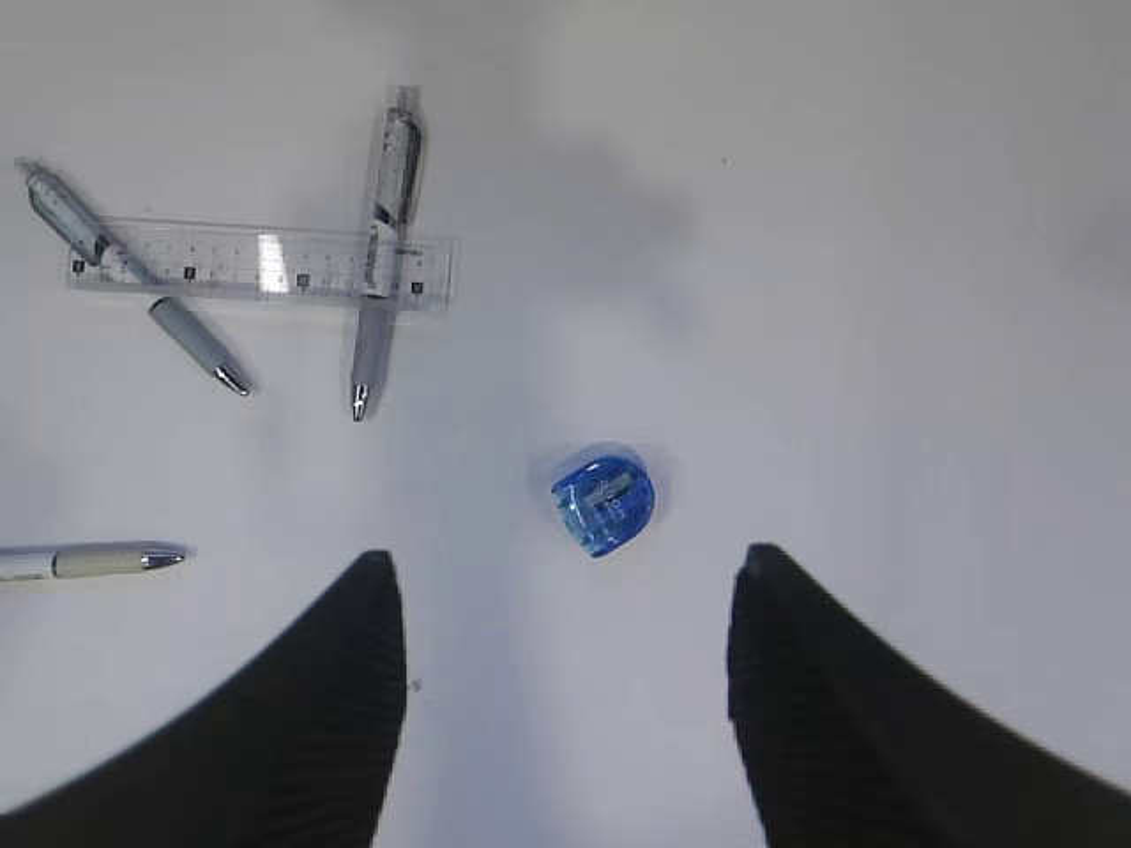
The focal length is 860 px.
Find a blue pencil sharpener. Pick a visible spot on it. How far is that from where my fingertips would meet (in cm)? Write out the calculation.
Where the fingertips would meet: at (560, 572), depth ≈ 12.1 cm
Blue pencil sharpener: at (607, 499), depth ≈ 36.3 cm
Forward = object depth - fingertip depth = 36.3 - 12.1 = 24.2 cm
Right of the fingertips ≈ 1.7 cm
Down from the fingertips ≈ 2.0 cm
Total distance = √(forward² + right² + down²) = √(24.2² + 1.7² + 2.0²) = 24.3 cm
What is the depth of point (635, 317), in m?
0.382
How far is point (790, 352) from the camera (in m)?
0.377
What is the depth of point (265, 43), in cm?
39.7
